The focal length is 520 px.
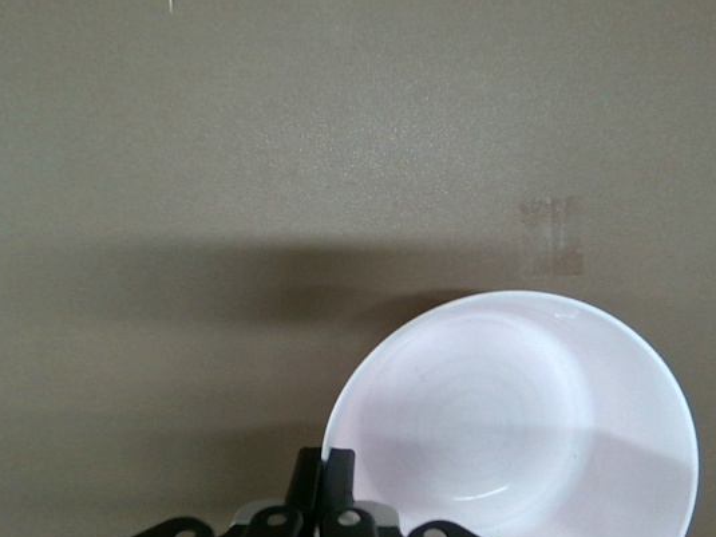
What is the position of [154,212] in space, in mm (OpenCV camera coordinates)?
(-74, -20, 190)

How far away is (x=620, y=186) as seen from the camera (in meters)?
0.188

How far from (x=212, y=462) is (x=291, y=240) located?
0.091 m

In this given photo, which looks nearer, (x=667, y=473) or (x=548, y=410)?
(x=667, y=473)

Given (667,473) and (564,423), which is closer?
(667,473)

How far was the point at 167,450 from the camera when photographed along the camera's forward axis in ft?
0.647

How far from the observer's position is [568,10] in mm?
183

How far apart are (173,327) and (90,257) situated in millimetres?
40

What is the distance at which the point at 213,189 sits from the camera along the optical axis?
0.189 meters

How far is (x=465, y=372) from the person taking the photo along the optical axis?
0.626ft

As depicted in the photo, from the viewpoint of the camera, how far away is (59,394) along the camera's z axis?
0.196 m

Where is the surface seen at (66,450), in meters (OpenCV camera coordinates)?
(-0.113, 0.071, 0.197)

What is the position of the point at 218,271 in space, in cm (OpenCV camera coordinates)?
(-5.1, 0.1, 19.1)

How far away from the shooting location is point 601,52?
184 millimetres

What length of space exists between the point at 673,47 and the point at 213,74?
16.3 cm

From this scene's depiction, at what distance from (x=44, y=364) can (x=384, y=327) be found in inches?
5.11

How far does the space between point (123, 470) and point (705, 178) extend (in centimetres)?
24.5

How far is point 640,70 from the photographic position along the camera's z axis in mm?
185

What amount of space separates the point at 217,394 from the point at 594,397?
14.0 cm

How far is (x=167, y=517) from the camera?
19.9 centimetres
